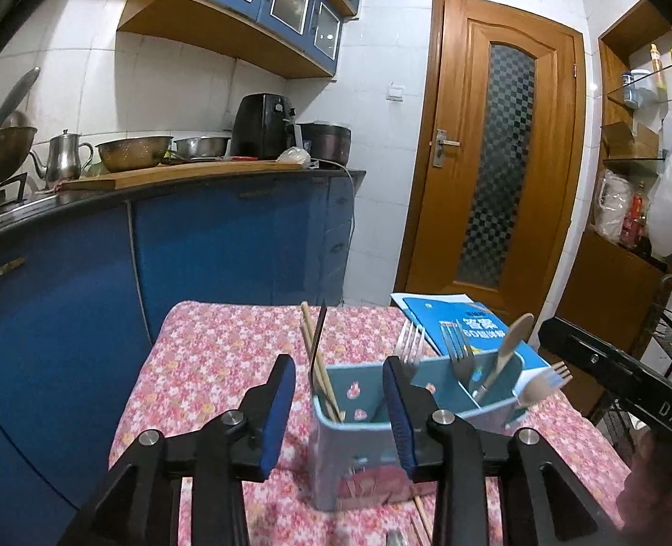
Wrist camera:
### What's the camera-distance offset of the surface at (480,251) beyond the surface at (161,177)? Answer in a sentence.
Along the optical axis, the surface at (480,251) is offset behind the surface at (161,177) by 914 mm.

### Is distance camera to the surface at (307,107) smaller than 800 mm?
no

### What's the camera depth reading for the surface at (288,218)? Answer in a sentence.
In this image, the depth of the surface at (288,218) is roughly 920 mm.

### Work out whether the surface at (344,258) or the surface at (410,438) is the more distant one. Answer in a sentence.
Between the surface at (410,438) and the surface at (344,258), the one that lies farther from the camera is the surface at (344,258).

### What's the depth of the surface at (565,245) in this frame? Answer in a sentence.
The distance between the lens and the surface at (565,245) is 1167 mm.

